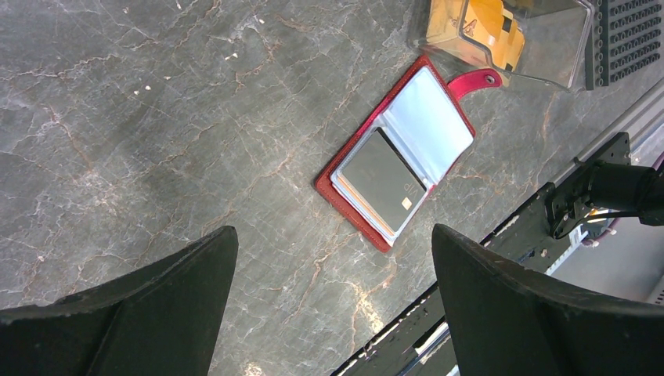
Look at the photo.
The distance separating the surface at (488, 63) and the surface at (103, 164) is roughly 12.0 inches.
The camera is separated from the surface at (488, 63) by 11.6 inches.
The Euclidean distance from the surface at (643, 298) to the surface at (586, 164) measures 15.6 inches.
